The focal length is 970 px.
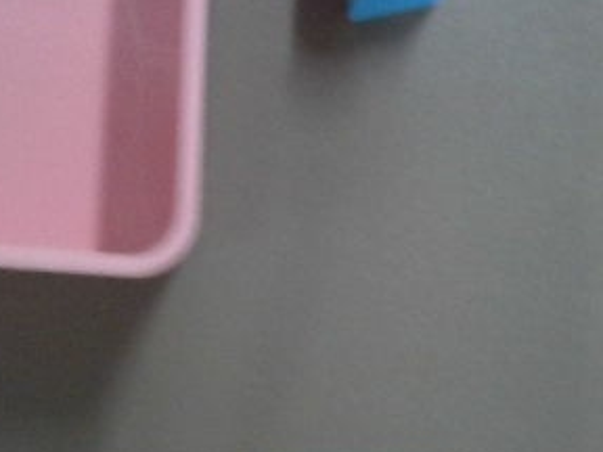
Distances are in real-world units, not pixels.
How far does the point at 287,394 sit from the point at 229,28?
0.403 ft

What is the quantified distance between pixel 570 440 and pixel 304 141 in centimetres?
13.0

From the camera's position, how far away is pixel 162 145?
1.042 ft

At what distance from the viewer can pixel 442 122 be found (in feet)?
1.062

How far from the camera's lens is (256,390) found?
1.023 feet

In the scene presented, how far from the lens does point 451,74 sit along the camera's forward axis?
1.068 ft

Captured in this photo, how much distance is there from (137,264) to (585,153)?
174 millimetres

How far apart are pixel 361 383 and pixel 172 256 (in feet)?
0.387

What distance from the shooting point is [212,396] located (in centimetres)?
31.1

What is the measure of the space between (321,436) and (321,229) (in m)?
0.067

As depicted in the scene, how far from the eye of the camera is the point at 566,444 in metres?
0.314

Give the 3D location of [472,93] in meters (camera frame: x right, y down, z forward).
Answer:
(0.057, -0.044, 0.325)

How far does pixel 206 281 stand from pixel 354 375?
0.188 feet

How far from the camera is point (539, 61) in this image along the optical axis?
1.073 feet

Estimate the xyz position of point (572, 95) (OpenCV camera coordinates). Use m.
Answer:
(0.090, -0.043, 0.326)

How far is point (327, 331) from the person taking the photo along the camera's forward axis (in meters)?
0.315

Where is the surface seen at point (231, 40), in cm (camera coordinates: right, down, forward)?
(-2.3, -6.2, 32.4)

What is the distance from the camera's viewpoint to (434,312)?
0.317m
